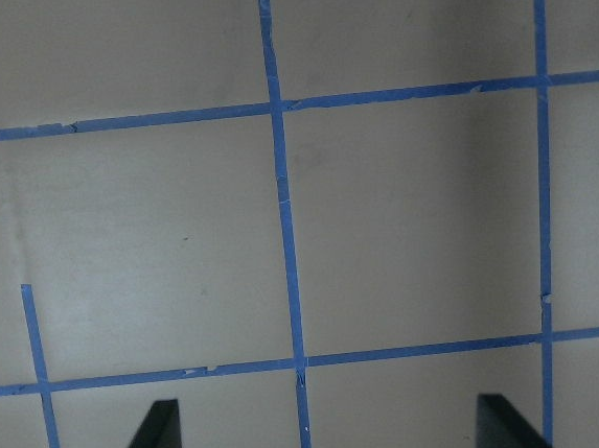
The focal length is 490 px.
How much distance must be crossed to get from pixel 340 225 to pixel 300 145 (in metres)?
0.081

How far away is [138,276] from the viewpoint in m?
0.446

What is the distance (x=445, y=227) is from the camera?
1.490ft

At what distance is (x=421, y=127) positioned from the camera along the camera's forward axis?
0.439 meters

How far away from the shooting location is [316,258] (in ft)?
1.486

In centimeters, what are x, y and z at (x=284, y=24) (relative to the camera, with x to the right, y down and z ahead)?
(-1.3, -17.2, 42.1)

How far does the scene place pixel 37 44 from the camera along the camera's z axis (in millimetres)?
414

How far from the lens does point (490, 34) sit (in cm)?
43.0

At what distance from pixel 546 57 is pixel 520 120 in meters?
0.057

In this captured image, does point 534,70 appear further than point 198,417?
No

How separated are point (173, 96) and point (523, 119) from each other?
31.3 cm

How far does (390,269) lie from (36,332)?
338mm

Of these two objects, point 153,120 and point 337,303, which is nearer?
point 153,120

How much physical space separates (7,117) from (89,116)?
0.071m

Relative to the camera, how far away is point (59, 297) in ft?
1.459

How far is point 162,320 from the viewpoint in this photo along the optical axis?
454 mm

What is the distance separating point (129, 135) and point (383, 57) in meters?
0.233

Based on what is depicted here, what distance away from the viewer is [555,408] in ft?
1.604

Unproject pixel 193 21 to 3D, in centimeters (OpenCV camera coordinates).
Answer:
(-9.0, -17.3, 41.7)

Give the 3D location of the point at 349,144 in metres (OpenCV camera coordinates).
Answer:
(0.045, -0.071, 0.438)
